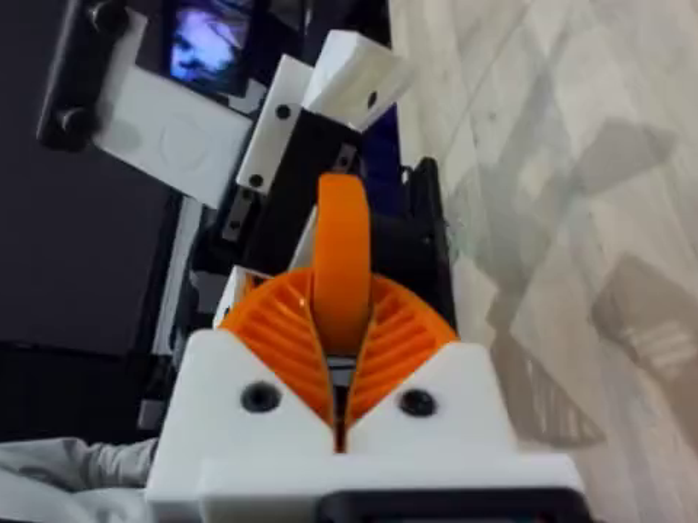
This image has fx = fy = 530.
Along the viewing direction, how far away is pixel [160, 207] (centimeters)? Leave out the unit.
233
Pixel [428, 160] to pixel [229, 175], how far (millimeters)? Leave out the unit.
266
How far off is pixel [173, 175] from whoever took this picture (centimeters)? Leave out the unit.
32
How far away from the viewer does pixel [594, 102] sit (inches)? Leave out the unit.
13
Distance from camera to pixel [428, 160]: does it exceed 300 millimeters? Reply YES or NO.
YES.
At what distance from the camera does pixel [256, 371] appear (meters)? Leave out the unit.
0.15
